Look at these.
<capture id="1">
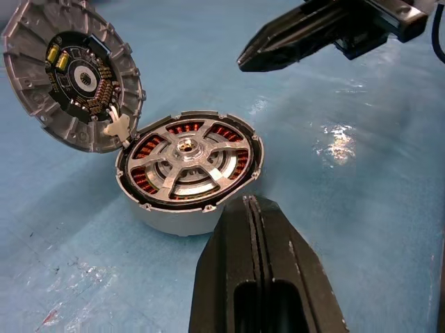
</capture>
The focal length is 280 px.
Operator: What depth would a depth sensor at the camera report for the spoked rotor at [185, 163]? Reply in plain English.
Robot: I'd say 6.4 inches.
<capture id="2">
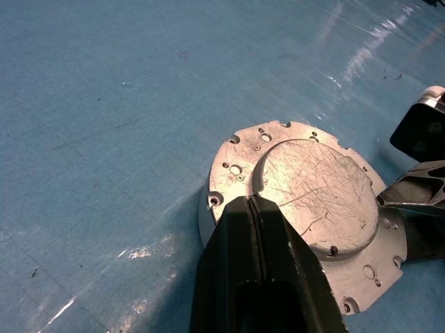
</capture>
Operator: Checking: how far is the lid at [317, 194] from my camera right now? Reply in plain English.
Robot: I'd say 4.3 inches.
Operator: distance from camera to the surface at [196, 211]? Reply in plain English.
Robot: The camera is 5.9 inches from the surface at [196, 211].
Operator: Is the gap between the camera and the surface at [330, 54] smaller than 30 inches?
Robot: Yes
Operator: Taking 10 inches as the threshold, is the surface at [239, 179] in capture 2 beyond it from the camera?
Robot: No
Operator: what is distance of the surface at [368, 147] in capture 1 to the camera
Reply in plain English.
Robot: Roughly 8.7 inches.
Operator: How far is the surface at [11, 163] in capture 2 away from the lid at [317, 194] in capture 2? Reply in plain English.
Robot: 5.6 inches
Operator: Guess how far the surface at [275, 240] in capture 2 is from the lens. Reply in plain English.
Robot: Somewhere near 2.7 inches.
